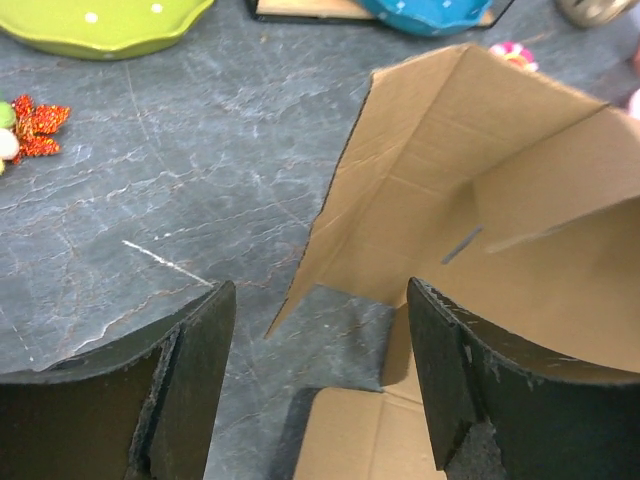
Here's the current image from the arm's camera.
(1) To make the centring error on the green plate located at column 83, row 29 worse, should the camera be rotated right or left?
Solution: Right
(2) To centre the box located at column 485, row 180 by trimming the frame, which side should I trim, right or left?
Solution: Left
